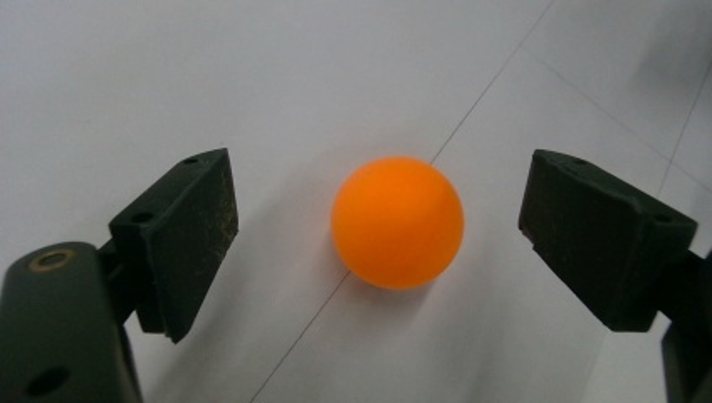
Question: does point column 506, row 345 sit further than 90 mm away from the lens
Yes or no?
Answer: Yes

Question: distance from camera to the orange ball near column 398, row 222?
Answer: 95 mm

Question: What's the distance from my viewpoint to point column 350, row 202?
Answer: 100 mm

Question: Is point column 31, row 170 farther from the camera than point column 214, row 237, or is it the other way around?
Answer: Point column 31, row 170

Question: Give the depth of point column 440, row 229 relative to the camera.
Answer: 99 mm

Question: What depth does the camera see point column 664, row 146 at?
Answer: 177 mm

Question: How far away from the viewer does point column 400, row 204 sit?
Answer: 96 mm

